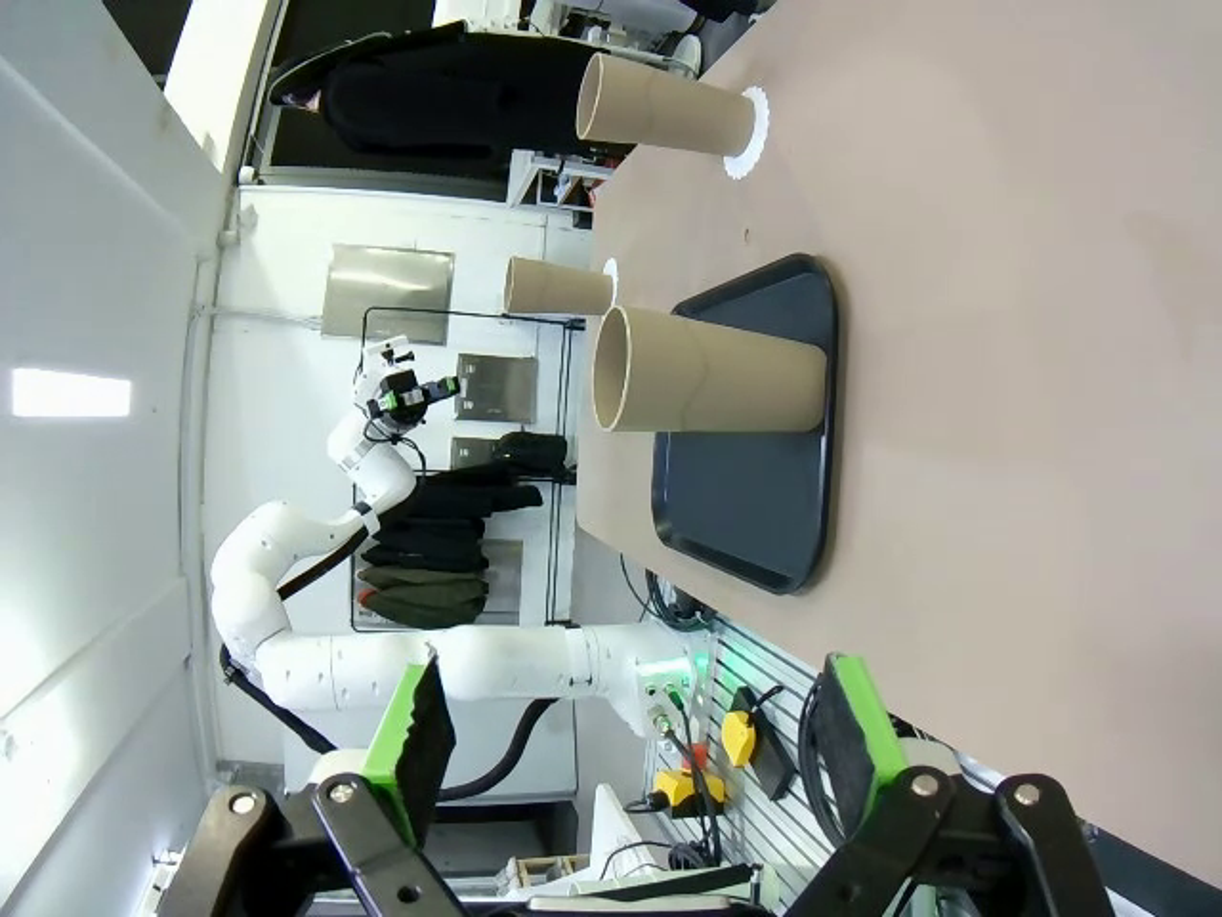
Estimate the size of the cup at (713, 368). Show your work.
Real span: about 16.8 cm
Opposite edges: (594, 368), (825, 368)
Apparent span = 825 - 594 = 231 px
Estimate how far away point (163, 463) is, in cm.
330.7
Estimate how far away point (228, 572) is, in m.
0.910
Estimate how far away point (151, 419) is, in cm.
311.2
